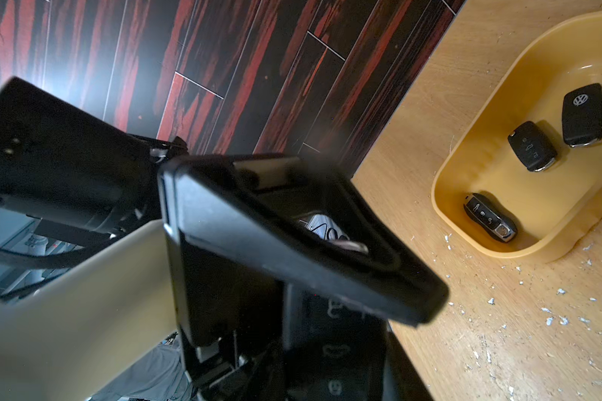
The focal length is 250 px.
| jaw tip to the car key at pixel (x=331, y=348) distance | 2.0cm. |
